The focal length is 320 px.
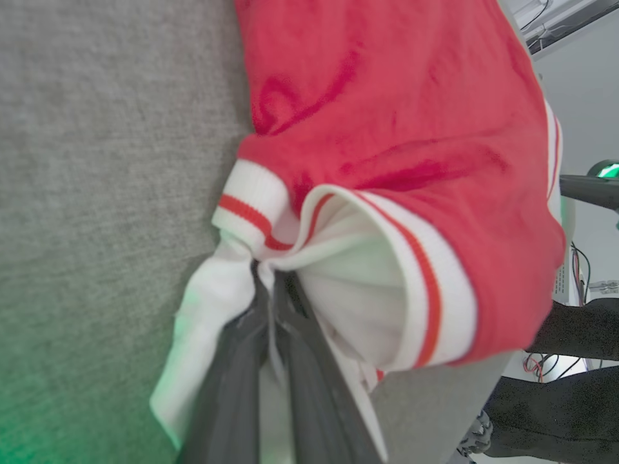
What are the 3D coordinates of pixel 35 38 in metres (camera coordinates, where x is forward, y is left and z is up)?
(0.064, 0.064, 0.045)

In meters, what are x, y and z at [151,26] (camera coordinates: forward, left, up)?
(0.082, 0.044, 0.058)

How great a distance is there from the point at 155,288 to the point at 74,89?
5.1 cm

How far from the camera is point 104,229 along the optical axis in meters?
0.067

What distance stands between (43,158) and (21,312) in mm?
33

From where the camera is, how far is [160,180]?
77 millimetres

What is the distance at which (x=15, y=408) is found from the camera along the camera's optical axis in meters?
0.054

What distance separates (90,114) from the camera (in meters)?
0.069

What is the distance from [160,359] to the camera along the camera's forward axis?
72 millimetres

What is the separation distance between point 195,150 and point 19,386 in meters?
0.065

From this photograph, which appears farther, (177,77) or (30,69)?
(177,77)

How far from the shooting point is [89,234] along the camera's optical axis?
0.215 feet

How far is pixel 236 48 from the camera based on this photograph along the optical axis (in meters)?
0.098

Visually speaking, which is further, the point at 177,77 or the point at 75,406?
the point at 177,77

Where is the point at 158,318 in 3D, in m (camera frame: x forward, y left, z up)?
(0.073, 0.036, -0.021)

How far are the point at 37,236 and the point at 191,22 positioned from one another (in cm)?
7.5

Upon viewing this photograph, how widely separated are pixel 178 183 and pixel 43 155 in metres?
0.030

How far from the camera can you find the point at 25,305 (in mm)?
57

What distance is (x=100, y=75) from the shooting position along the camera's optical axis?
7.1 cm

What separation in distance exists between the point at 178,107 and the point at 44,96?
31 mm
